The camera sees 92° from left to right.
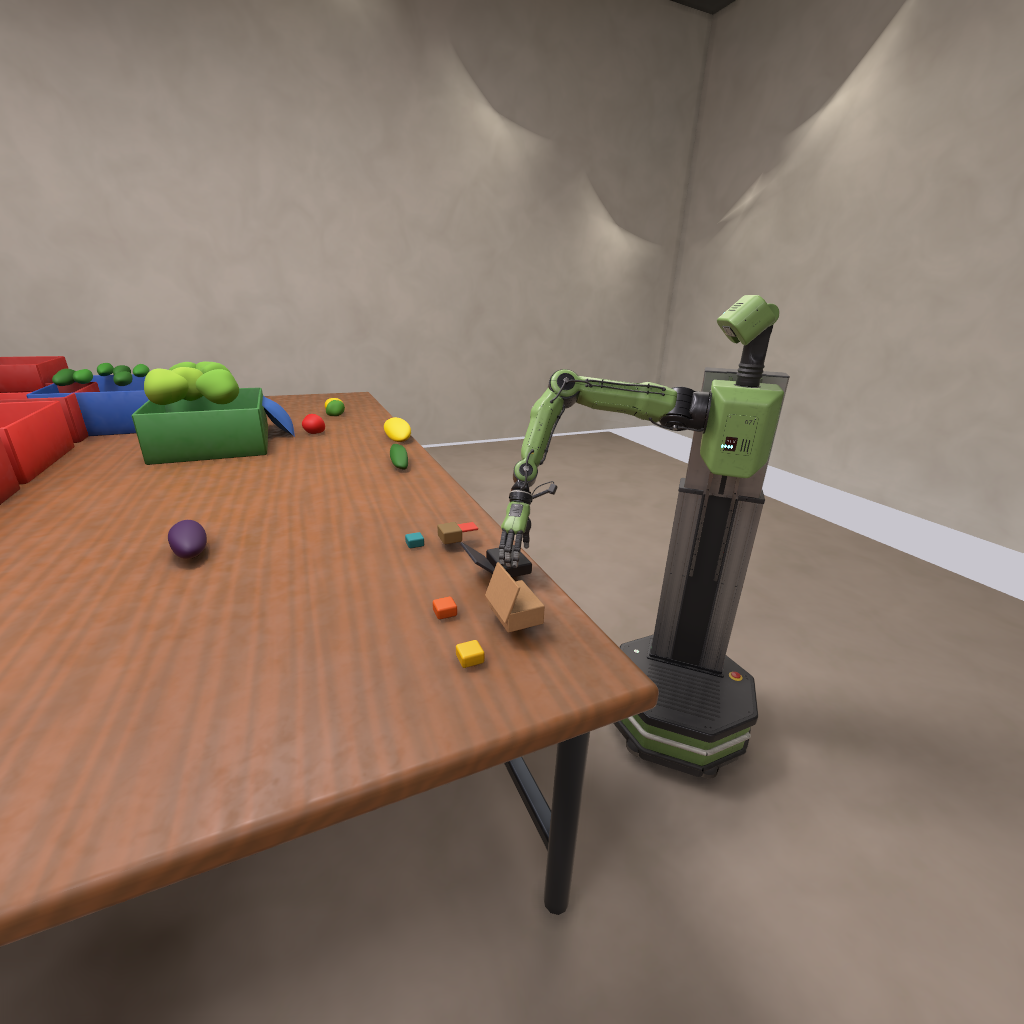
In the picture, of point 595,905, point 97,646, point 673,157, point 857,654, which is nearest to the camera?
point 97,646

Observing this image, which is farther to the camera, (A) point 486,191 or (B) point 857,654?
(A) point 486,191

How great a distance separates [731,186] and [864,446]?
307.1 centimetres

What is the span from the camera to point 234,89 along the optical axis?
3.81 metres

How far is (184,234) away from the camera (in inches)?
157.75

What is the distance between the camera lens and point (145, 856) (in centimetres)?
65.6

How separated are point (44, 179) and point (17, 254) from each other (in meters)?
0.58

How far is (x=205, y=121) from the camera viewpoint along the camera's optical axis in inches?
149.96

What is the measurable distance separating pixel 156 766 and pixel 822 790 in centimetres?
195.3

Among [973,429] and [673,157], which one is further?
[673,157]

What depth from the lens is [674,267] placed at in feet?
19.61

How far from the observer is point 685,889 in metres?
1.39

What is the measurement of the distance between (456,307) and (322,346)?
4.634 ft

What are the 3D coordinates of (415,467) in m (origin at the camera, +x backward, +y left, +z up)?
(-2.197, 0.434, 0.200)

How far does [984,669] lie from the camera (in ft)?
7.51

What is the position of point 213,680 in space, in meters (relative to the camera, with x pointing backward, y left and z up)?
(-0.957, 0.584, -0.330)

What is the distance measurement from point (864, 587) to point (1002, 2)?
3.89 metres

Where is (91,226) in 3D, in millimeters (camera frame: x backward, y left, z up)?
(-3767, 3240, 2200)

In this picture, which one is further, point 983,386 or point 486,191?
point 486,191

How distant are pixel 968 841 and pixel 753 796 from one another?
2.076 feet

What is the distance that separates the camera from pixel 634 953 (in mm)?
1247

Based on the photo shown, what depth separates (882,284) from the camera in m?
3.99

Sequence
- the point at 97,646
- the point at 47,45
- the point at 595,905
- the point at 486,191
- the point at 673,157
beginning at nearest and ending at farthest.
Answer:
the point at 97,646 → the point at 595,905 → the point at 47,45 → the point at 486,191 → the point at 673,157
